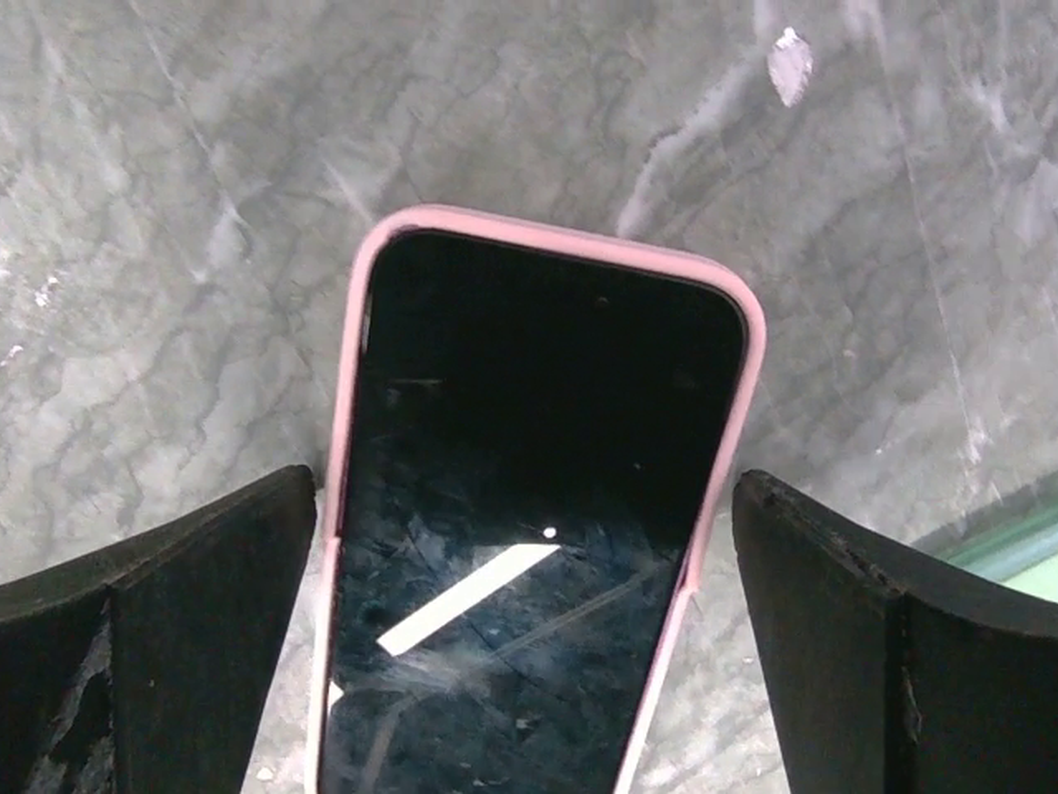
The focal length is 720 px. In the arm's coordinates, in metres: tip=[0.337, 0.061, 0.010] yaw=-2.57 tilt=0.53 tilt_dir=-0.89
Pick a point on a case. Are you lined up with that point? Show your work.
Case: at (339, 430)
Going straight down, the gripper lands at: (522, 483)
Offset right in the image ≈ -0.036 m
Offset up in the image ≈ 0.012 m
Image right, in the arm's axes = (cos(yaw), sin(yaw)) = (cos(-2.57), sin(-2.57)) = (-0.841, -0.541)
Image up, in the arm's axes = (-sin(yaw), cos(yaw)) = (0.541, -0.841)
Move = offset right · image right + offset up · image up = -0.036 · (-0.841, -0.541) + 0.012 · (0.541, -0.841) = (0.037, 0.009) m
Target = tip + move = (0.337, 0.061) + (0.037, 0.009) = (0.374, 0.070) m
Length of the move = √(0.037² + 0.009²) = 0.038 m
Lined up (within 0.02 m)? 0.038 ≥ 0.02, so no
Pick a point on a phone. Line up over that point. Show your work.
Phone: at (539, 497)
Going straight down, the gripper lands at: (522, 483)
Offset right in the image ≈ 0.004 m
Offset up in the image ≈ -0.001 m
Image right, in the arm's axes = (cos(yaw), sin(yaw)) = (cos(-2.57), sin(-2.57)) = (-0.841, -0.541)
Image up, in the arm's axes = (-sin(yaw), cos(yaw)) = (0.541, -0.841)
Move = offset right · image right + offset up · image up = 0.004 · (-0.841, -0.541) + (-0.001) · (0.541, -0.841) = (-0.004, -0.001) m
Target = tip + move = (0.337, 0.061) + (-0.004, -0.001) = (0.333, 0.060) m
Length of the move = √((-0.004)² + (-0.001)²) = 0.004 m
Lined up before the move (within 0.02 m)? 0.004 < 0.02, so yes
